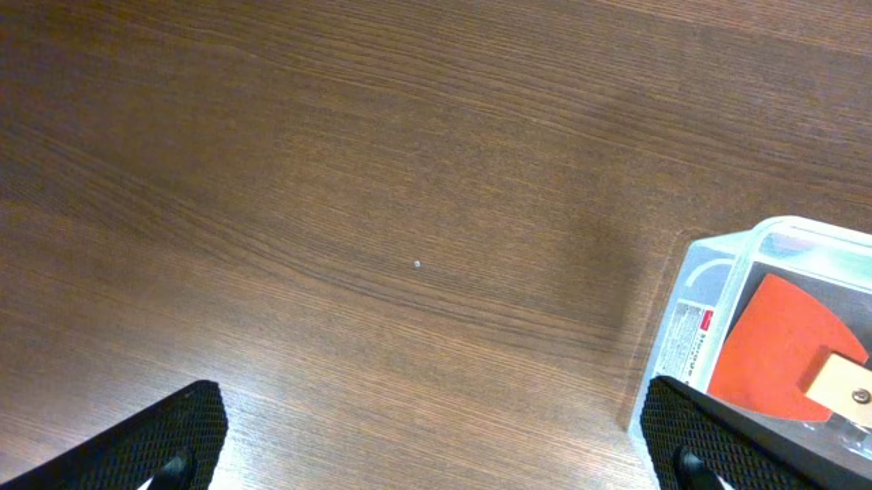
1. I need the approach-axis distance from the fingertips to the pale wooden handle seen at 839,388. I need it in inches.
5.8
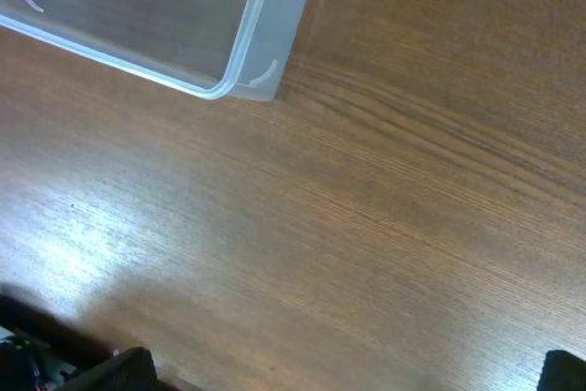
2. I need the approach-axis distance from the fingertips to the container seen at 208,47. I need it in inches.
12.3
